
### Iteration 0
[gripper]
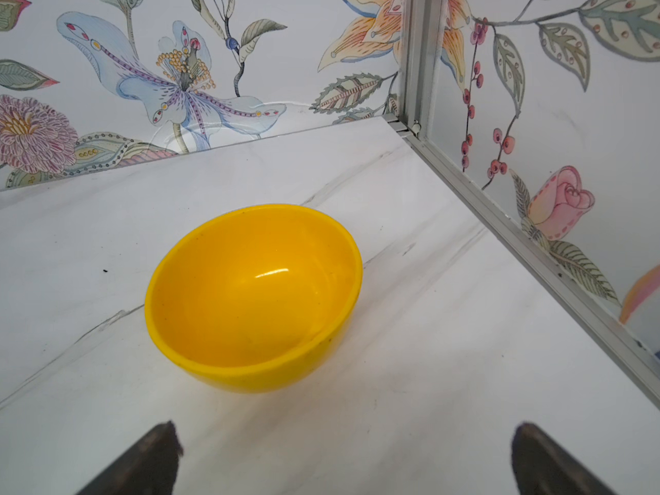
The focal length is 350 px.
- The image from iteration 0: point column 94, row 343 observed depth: 23.1 centimetres
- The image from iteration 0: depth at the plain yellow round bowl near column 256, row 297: 22.6 centimetres

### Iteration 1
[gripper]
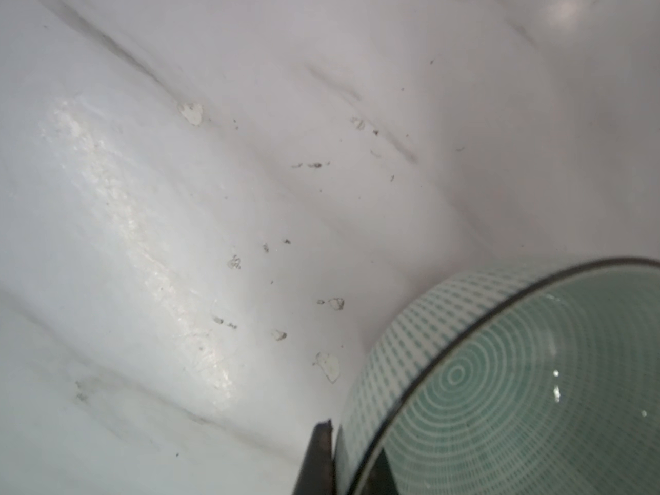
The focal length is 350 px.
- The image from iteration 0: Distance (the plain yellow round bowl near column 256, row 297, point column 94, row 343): 11.1 centimetres
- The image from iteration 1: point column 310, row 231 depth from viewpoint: 11.9 centimetres
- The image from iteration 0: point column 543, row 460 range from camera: 8.0 centimetres
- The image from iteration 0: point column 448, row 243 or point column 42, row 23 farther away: point column 42, row 23
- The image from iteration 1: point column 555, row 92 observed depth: 11.8 centimetres
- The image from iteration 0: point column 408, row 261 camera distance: 26.2 centimetres
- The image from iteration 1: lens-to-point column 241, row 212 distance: 11.5 centimetres
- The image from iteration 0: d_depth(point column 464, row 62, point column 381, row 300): 14.0 centimetres
